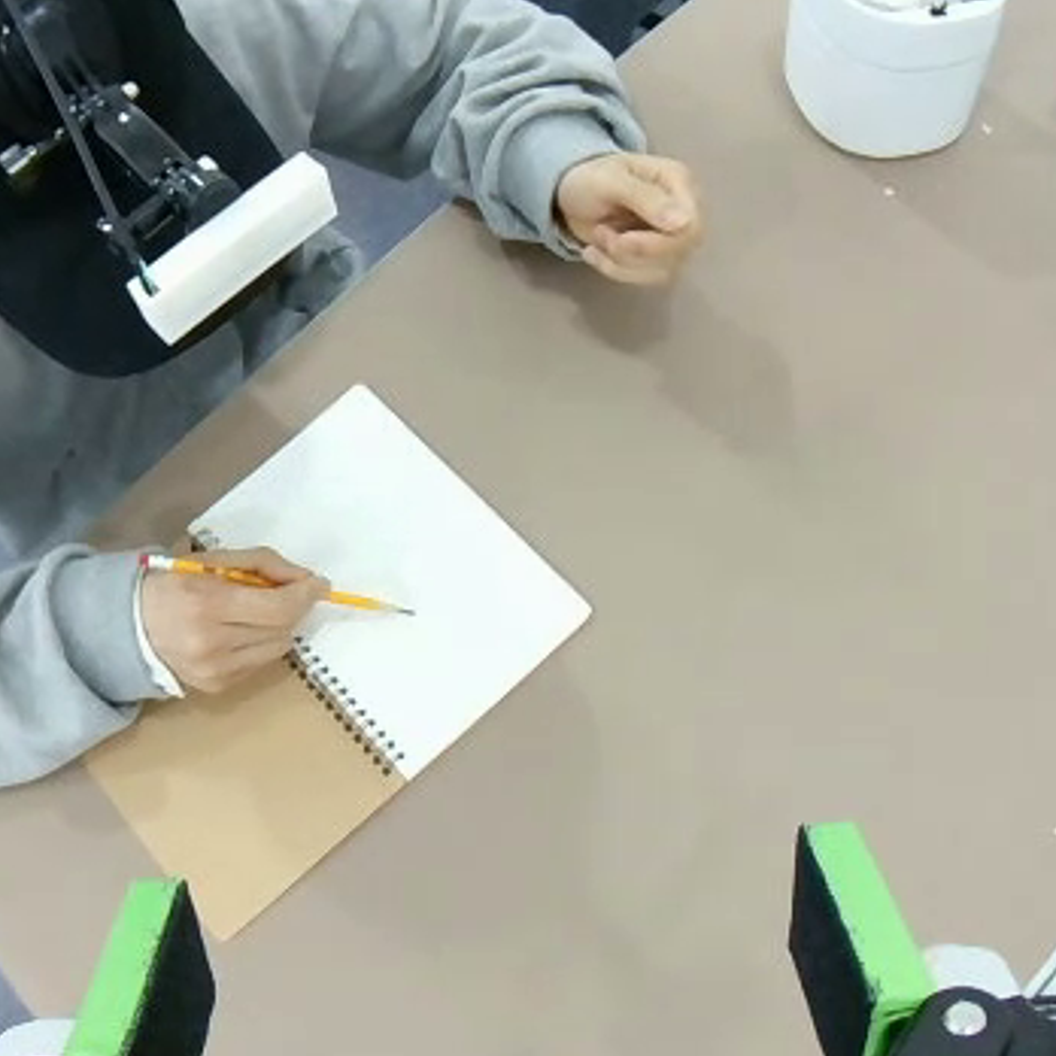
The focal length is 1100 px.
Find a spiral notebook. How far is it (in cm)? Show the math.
Pixel: (238, 787)
Edge pixels: (121, 809), (477, 498)
Apparent span = √((477 - 121)² + (809 - 498)²) = 473 px
Physical span ≈ 28.0 cm
Distance from the camera = focal length · physical span / apparent span = 1100 · 28.0 / 473 = 65.1 cm
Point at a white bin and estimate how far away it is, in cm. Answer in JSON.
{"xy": [893, 59], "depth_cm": 58.8}
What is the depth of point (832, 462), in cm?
61.5
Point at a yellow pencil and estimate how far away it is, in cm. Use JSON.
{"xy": [150, 562], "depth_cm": 58.8}
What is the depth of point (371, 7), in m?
0.66
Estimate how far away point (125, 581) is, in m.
0.58
